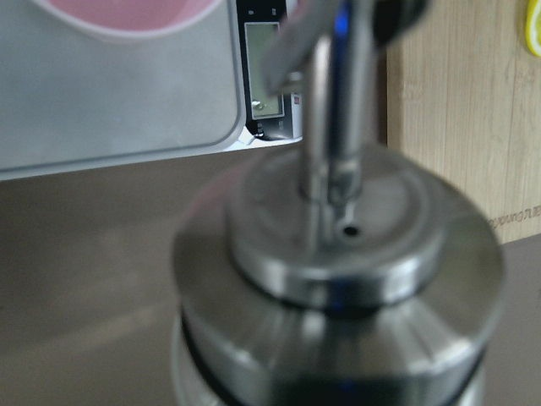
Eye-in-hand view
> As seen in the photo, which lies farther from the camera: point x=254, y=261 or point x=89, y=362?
Looking at point x=254, y=261 and point x=89, y=362, the one further back is point x=89, y=362.
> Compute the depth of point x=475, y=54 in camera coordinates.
In this image, the depth of point x=475, y=54 is roughly 28.9 cm.
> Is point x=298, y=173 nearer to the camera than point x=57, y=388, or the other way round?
In the comparison between point x=57, y=388 and point x=298, y=173, the closer to the camera is point x=298, y=173.
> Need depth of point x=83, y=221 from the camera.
From the lens, point x=83, y=221 is about 23.7 cm away.
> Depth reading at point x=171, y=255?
Point x=171, y=255 is at a depth of 25.9 cm.
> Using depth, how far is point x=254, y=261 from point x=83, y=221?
Taking depth into account, point x=254, y=261 and point x=83, y=221 are 17.1 cm apart.
